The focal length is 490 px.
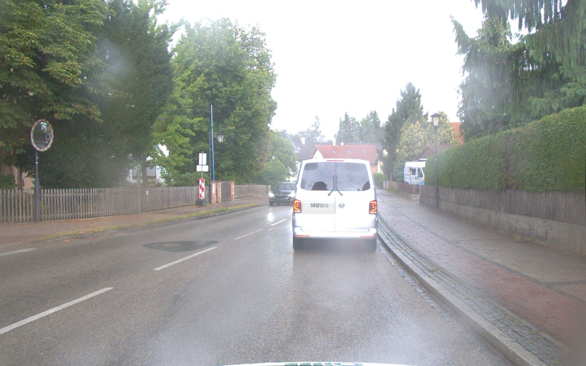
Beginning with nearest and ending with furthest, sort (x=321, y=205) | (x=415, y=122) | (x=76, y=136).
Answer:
(x=321, y=205) < (x=76, y=136) < (x=415, y=122)

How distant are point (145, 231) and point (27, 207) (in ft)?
13.8

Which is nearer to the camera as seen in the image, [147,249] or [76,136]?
[147,249]

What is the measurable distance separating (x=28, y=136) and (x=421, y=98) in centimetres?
4388

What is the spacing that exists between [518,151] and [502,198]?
1.73 m

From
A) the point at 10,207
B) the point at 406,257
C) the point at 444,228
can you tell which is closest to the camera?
the point at 406,257

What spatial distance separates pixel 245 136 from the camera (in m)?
36.4

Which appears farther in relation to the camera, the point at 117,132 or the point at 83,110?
the point at 117,132

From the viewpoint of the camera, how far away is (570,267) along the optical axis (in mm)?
7619

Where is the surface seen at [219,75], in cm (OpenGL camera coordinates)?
(-582, 744, -3664)

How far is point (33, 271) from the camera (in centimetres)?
802

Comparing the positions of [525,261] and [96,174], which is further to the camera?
[96,174]

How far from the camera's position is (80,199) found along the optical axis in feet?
57.1

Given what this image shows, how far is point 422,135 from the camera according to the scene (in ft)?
159

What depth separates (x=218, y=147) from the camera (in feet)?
117

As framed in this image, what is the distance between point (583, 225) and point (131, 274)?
8.02 meters

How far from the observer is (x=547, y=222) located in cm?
1048

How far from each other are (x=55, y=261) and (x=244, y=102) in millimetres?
29016

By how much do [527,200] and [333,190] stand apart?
16.2ft

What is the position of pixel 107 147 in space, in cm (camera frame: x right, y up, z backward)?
(-690, 112, -1786)

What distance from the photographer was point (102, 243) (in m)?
11.7

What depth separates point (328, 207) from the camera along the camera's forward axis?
10.2 m

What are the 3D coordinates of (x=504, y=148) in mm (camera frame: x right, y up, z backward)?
(5330, 771, -12684)
